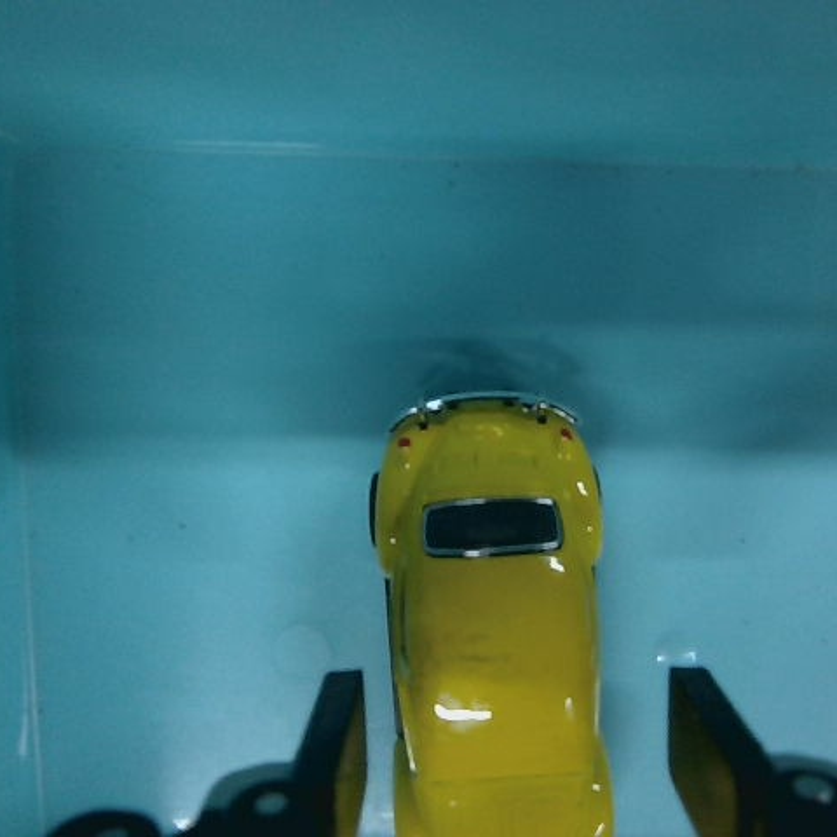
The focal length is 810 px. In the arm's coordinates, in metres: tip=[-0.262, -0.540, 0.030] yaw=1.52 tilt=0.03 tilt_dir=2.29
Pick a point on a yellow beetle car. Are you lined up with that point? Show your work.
Yellow beetle car: at (483, 489)
Going straight down, the gripper lands at: (514, 710)
Error right in the image: about -0.005 m
Error up in the image: about 0.045 m
Image right, in the arm's axes = (cos(yaw), sin(yaw)) = (cos(1.52), sin(1.52)) = (0.051, 0.999)
Image up, in the arm's axes = (-sin(yaw), cos(yaw)) = (-0.999, 0.051)
Move = error right * image right + error up * image up = -0.005 * (0.051, 0.999) + 0.045 * (-0.999, 0.051) = (-0.045, -0.003) m
New position = tip + move = (-0.262, -0.540) + (-0.045, -0.003) = (-0.307, -0.543) m
Length of the move = sqrt((-0.045)^2 + (-0.003)^2) = 0.045 m
Lined up (within 0.02 m)? 0.045 >= 0.02, so no
